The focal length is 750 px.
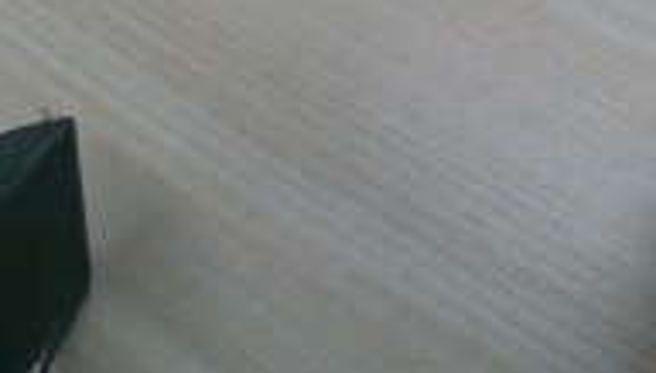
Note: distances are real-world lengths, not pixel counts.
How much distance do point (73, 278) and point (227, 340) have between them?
2.1cm

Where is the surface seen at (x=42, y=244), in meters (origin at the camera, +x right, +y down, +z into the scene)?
(-0.029, 0.006, 0.078)

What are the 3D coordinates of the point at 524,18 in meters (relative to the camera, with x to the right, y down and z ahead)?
(0.032, -0.027, 0.116)

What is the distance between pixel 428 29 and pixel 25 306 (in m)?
0.071

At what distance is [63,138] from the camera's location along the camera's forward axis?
0.269 feet

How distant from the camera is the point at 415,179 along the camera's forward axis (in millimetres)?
107

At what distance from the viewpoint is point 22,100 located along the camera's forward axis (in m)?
0.113

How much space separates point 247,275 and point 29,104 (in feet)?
0.143

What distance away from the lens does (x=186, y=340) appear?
9.9 centimetres

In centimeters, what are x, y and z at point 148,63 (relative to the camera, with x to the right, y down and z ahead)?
(-2.8, -1.9, 11.5)

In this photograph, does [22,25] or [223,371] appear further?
[22,25]

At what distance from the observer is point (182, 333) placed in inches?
3.92

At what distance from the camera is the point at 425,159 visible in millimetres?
108

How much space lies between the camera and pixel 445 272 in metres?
0.102

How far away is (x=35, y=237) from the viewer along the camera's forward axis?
7.7cm

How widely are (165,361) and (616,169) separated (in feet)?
0.222

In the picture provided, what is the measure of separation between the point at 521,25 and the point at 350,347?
57 mm

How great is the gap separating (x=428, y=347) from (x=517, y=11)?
5.5 cm

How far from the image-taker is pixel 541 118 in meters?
0.110
